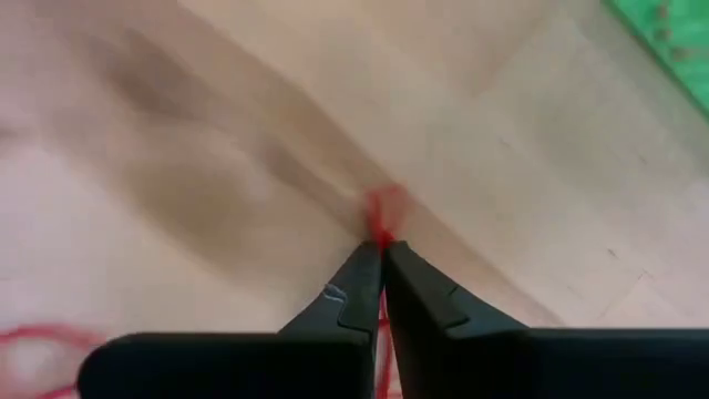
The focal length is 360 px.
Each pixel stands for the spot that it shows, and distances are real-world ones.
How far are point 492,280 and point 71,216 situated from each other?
0.441ft

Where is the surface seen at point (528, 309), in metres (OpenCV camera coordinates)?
(0.059, 0.038, 0.121)

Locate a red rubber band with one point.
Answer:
(383, 211)

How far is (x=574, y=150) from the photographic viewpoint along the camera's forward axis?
114 millimetres

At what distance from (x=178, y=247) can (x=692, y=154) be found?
167mm

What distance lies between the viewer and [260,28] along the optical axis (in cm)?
10.4

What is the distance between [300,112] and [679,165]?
0.403 ft

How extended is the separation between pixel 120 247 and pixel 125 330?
0.028 metres

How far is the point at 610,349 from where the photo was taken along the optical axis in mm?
35

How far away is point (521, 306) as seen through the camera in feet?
0.396

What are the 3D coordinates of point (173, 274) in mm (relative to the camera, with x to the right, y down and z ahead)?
(-57, 25, 114)

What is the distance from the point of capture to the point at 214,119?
10.7 centimetres

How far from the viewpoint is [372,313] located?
0.064 metres

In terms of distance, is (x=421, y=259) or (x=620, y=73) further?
(x=620, y=73)

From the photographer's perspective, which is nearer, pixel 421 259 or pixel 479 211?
pixel 421 259

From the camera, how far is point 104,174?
108 millimetres

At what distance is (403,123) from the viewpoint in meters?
0.110
